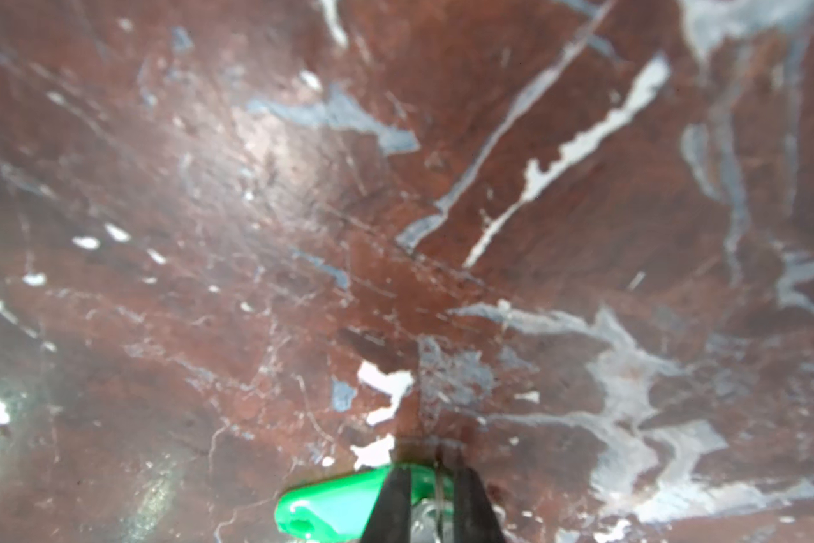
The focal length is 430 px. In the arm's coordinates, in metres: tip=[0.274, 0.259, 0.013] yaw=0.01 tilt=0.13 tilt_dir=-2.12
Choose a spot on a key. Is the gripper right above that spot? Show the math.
Key: at (326, 507)
Spot straight below the gripper: (422, 479)
Offset right in the image ≈ -0.024 m
Offset up in the image ≈ -0.015 m
Image right, in the arm's axes = (cos(yaw), sin(yaw)) = (cos(0.01), sin(0.01)) = (1.000, 0.010)
Image up, in the arm's axes = (-sin(yaw), cos(yaw)) = (-0.010, 1.000)
Move = offset right · image right + offset up · image up = -0.024 · (1.000, 0.010) + (-0.015) · (-0.010, 1.000) = (-0.024, -0.015) m
Target = tip + move = (0.274, 0.259) + (-0.024, -0.015) = (0.250, 0.244) m
Distance to move = √((-0.024)² + (-0.015)²) = 0.028 m
Lined up (within 0.02 m)? 0.028 ≥ 0.02, so no
